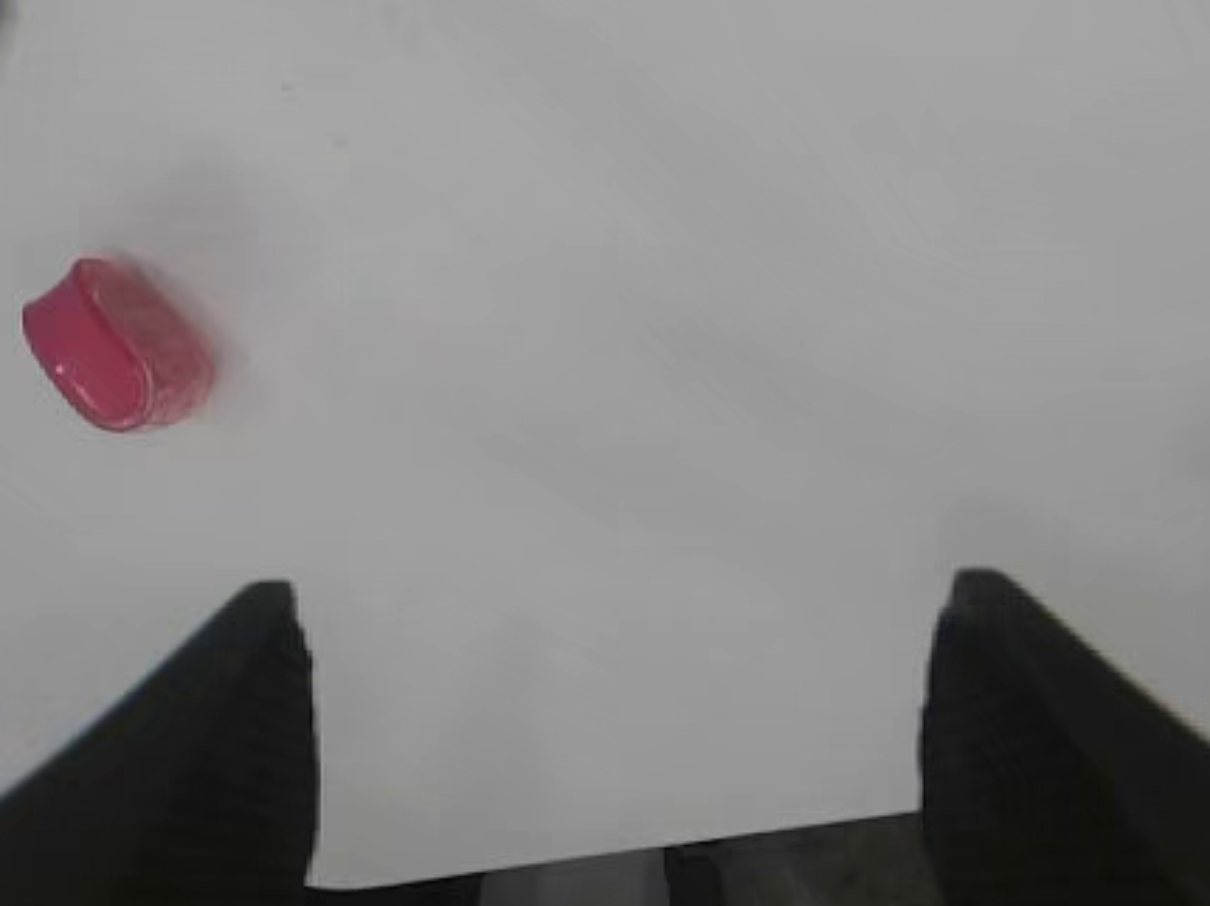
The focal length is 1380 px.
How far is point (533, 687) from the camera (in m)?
0.334
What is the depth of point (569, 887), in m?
0.833
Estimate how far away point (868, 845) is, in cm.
109.1
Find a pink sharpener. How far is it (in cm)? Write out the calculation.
Location: (122, 353)
Opposite edges: (61, 283), (178, 419)
Apparent size = √((178 − 61)² + (419 − 283)²) = 179 px
True size ≈ 3.8 cm
Depth = focal length × true size / apparent size = 1380 × 3.8 / 179 = 29.3 cm
